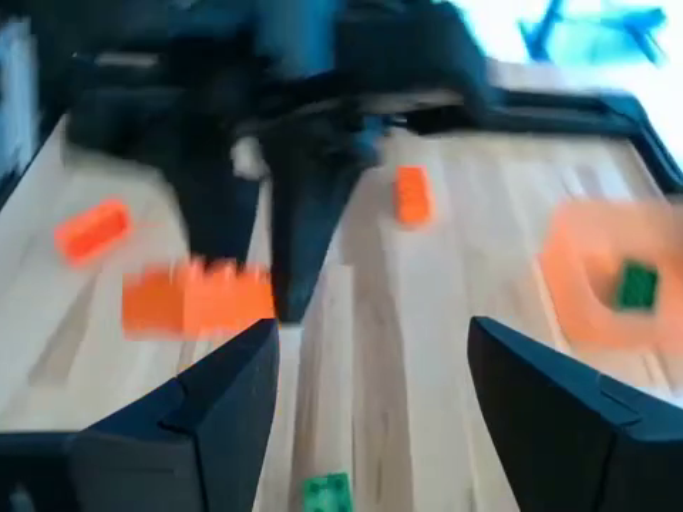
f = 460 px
What side-to-side motion aligns the claw with the green block @ [325, 491] (inches)? 0.7 inches to the left.
In the wrist image, what vertical offset does the green block @ [325, 491] have from the end effector's pointing axis (inches)? 7.8 inches down.
How deep is the green block @ [325, 491] relative to the fingertips, in the gripper's pointing direction (inches)? Roughly 5.3 inches.
